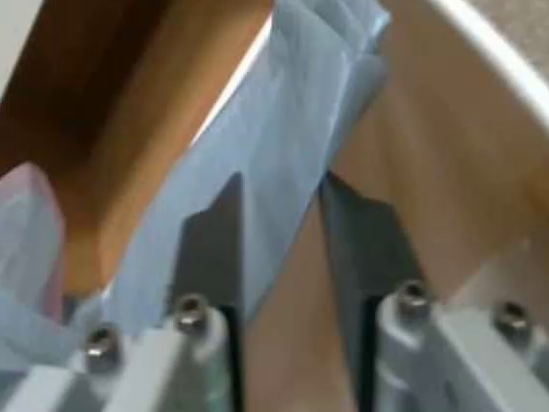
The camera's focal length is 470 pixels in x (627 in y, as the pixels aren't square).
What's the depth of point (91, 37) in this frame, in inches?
29.3 inches

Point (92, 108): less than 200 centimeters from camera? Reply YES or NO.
YES

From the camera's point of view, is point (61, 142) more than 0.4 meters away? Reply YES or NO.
YES

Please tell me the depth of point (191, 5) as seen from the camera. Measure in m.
0.607 meters

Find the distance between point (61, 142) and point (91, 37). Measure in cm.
14.2 centimeters

